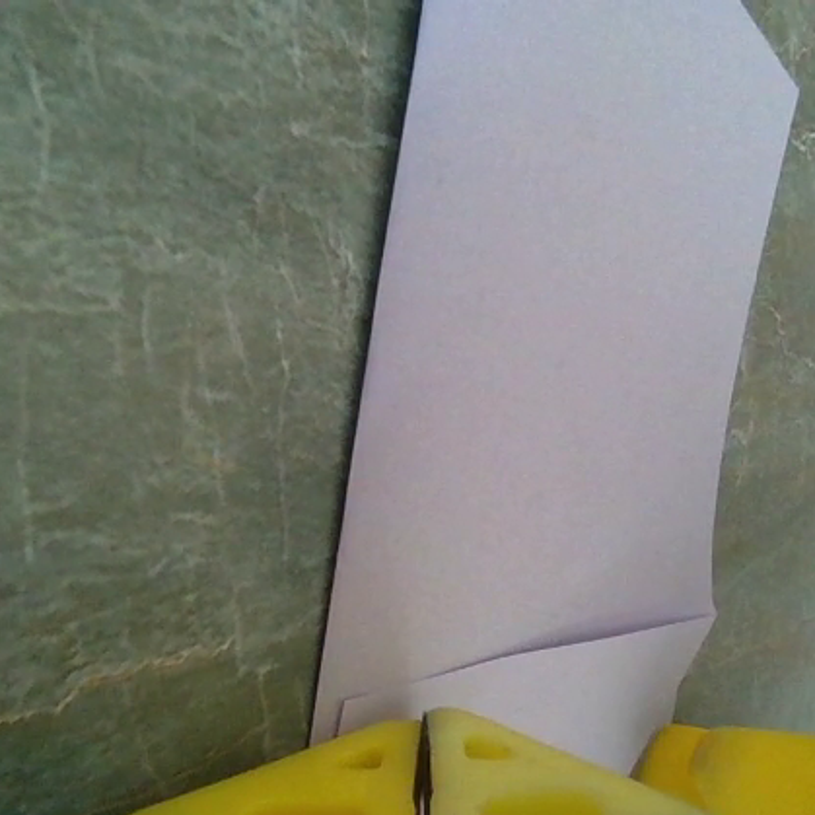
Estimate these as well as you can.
Prompt: Please give the three-axis offset from the jaws to the paper seen at (594, 144).
Response: 1.0 inches to the right, 2.6 inches up and 1.9 inches forward

